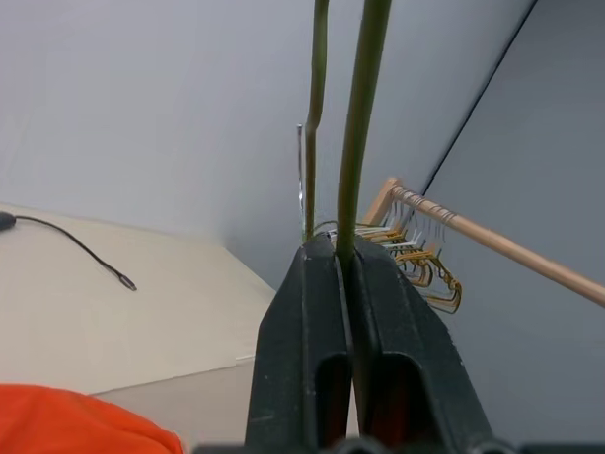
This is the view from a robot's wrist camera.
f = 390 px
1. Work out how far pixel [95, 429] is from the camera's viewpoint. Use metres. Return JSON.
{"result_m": 0.26}
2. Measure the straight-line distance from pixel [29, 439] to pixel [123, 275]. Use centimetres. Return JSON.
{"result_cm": 32}
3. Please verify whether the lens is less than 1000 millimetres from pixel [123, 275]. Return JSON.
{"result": true}
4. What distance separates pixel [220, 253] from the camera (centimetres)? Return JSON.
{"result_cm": 86}
